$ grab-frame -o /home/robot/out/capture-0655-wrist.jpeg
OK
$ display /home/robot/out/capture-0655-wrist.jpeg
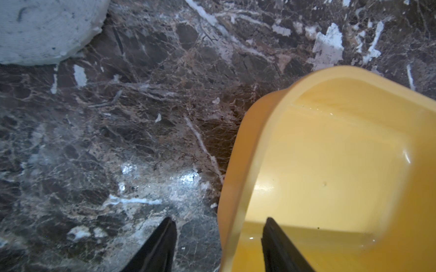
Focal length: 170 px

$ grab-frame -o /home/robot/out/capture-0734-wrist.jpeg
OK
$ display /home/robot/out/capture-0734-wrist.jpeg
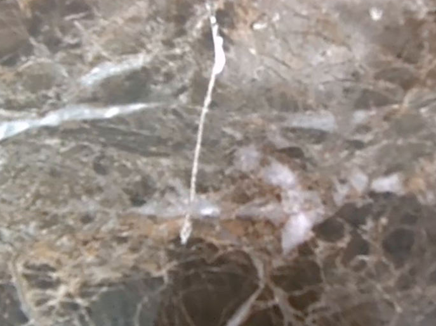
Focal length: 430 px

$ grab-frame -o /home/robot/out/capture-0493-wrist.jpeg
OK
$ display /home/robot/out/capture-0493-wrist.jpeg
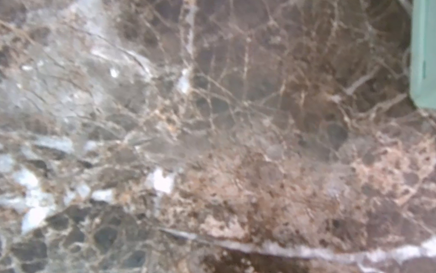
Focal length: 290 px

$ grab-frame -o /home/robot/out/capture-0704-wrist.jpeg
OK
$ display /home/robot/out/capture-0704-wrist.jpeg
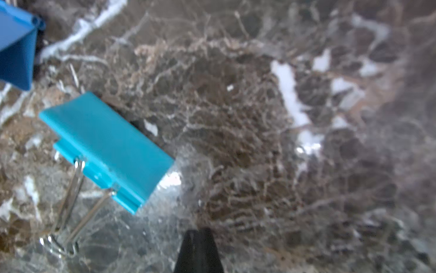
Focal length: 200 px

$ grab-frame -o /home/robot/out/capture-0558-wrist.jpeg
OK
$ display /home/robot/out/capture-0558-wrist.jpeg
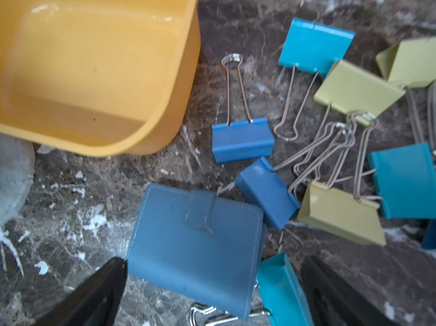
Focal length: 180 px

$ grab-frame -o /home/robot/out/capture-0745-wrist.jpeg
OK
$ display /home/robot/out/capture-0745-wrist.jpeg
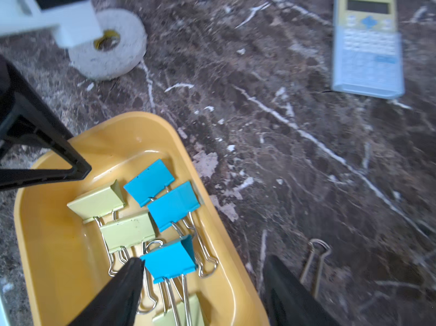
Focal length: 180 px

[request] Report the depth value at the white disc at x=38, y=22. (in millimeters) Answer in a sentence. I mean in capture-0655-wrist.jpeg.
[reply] The white disc at x=38, y=22 sits 98 millimeters from the camera.
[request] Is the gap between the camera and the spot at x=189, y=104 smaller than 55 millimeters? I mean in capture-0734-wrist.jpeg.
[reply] No.
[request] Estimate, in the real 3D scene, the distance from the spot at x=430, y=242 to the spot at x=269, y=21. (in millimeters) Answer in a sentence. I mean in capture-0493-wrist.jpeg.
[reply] The distance of the spot at x=430, y=242 from the spot at x=269, y=21 is about 93 millimeters.
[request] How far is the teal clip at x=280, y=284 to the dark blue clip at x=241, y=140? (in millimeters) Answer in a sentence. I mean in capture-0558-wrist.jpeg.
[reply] A string stretched from the teal clip at x=280, y=284 to the dark blue clip at x=241, y=140 would measure 107 millimeters.
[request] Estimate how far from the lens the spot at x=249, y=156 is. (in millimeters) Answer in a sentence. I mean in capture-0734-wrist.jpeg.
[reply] Relative to the camera, the spot at x=249, y=156 sits at a depth of 103 millimeters.
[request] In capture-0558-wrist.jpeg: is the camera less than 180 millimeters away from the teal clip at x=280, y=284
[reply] Yes.
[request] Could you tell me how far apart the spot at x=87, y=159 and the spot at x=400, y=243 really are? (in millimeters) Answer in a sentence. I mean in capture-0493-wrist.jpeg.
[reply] The straight-line distance between the spot at x=87, y=159 and the spot at x=400, y=243 is 112 millimeters.
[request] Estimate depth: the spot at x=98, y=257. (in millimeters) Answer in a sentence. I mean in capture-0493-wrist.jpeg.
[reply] The distance between the camera and the spot at x=98, y=257 comes out to 102 millimeters.
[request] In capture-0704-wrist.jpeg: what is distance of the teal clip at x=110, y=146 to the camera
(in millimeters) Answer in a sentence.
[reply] Along the camera's viewing axis, the teal clip at x=110, y=146 is 75 millimeters out.
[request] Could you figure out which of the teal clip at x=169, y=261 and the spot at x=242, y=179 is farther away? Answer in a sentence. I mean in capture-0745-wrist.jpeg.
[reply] Of the teal clip at x=169, y=261 and the spot at x=242, y=179, the one with the larger depth is the spot at x=242, y=179.
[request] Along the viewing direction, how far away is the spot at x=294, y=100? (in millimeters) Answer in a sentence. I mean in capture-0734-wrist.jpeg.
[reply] The distance between the lens and the spot at x=294, y=100 is 102 millimeters.
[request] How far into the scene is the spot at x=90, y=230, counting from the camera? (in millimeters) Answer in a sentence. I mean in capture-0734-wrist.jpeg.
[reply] Looking through the camera, the spot at x=90, y=230 is about 107 millimeters away.
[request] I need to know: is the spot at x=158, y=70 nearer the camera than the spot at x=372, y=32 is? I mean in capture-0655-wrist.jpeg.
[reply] Yes.
